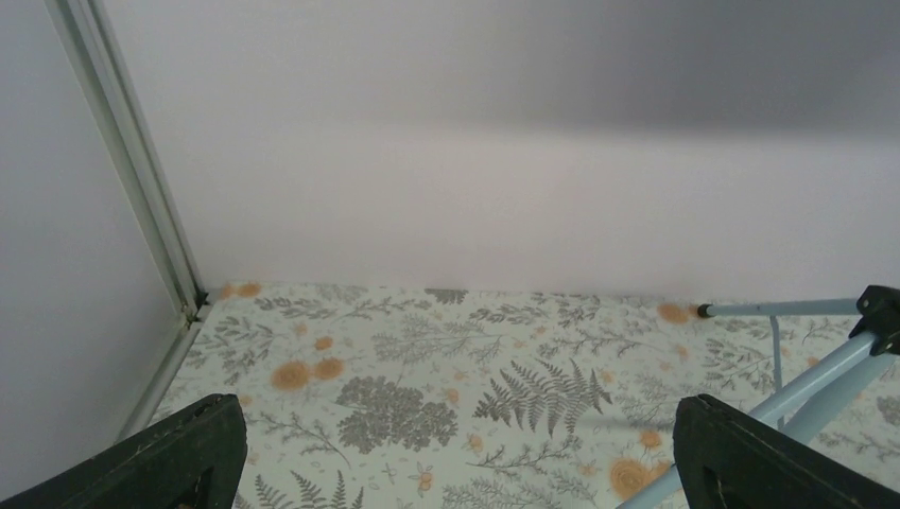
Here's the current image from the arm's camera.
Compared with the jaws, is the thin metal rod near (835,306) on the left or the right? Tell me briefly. The answer is right.
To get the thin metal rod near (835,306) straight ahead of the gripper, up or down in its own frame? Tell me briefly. It's down in the gripper's frame.
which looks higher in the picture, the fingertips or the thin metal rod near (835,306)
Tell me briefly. The thin metal rod near (835,306) is higher in the picture.
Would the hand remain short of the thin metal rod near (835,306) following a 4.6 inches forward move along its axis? Yep
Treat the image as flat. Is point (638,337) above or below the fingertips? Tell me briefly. Point (638,337) appears above the fingertips in the image.
